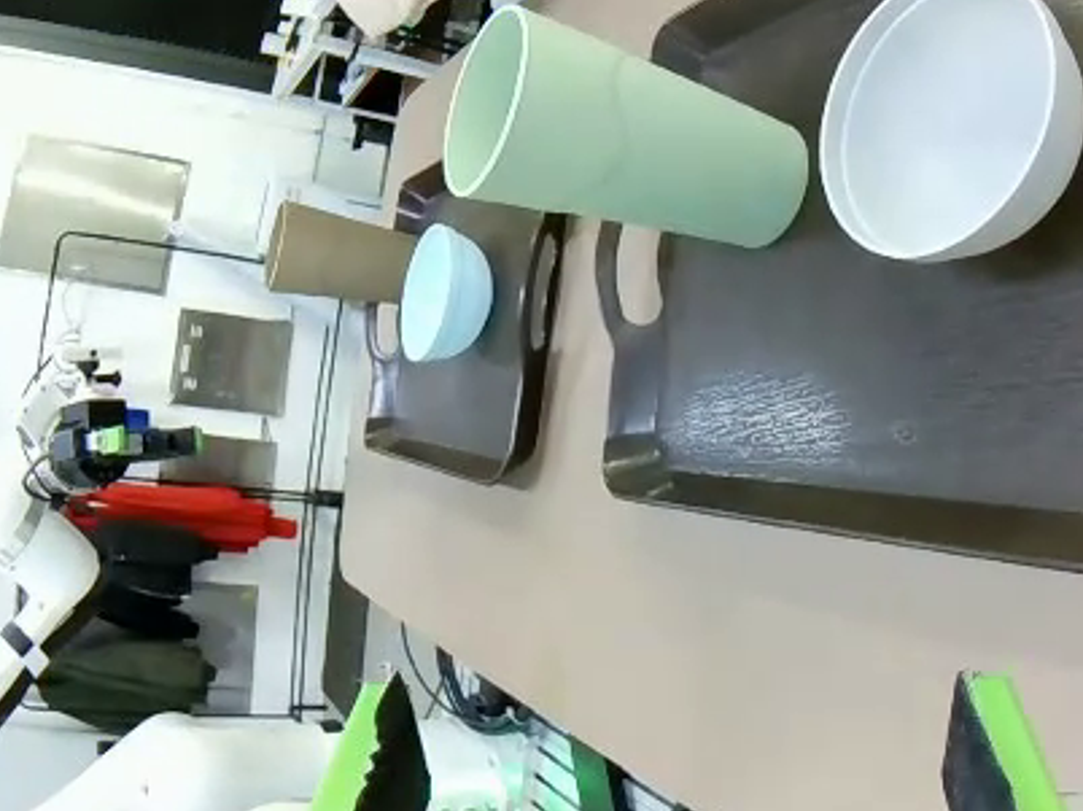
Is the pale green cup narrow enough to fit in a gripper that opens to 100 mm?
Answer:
Yes
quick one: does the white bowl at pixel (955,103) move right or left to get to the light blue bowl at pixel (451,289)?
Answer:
Left
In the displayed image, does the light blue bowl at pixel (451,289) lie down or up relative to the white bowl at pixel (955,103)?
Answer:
Down
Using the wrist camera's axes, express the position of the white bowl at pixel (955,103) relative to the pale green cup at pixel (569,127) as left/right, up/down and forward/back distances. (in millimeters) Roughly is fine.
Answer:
Right by 157 mm, then up by 10 mm, then back by 13 mm
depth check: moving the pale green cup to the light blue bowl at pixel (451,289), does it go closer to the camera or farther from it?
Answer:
Farther
